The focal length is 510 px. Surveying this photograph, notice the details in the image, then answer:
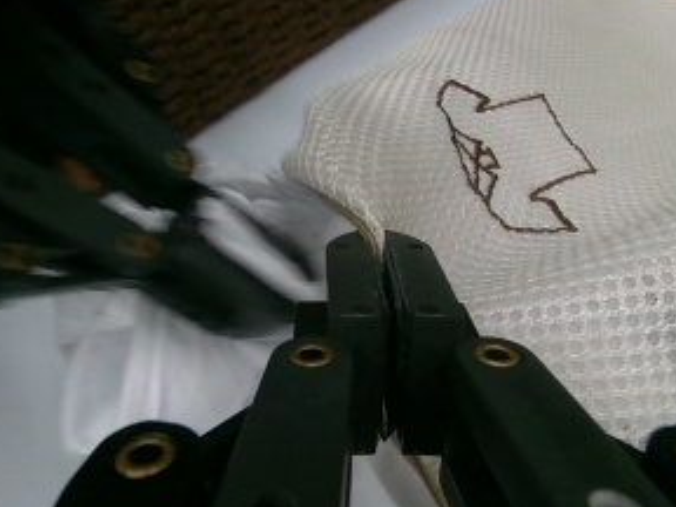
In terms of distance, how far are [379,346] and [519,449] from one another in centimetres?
3.1

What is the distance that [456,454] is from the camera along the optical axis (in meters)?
0.073

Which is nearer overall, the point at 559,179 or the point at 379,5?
the point at 559,179

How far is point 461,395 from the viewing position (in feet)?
0.229

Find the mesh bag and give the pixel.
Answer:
[597, 266]

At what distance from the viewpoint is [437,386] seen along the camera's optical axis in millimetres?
81

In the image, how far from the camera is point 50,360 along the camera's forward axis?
0.796 feet

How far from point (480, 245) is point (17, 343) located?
0.750ft

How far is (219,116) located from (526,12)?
190 mm

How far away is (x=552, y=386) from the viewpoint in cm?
6.6

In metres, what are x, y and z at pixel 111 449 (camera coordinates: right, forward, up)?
(-0.026, 0.058, -0.023)

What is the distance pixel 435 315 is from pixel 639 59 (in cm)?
28.4

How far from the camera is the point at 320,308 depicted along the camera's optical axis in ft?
0.303

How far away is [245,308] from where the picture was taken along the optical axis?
0.119m

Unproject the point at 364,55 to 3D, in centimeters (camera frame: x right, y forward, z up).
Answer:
(1.7, 33.1, 12.9)

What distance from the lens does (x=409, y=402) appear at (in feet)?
0.267

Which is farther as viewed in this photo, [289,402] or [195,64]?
[195,64]

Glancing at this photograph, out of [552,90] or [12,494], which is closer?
[12,494]
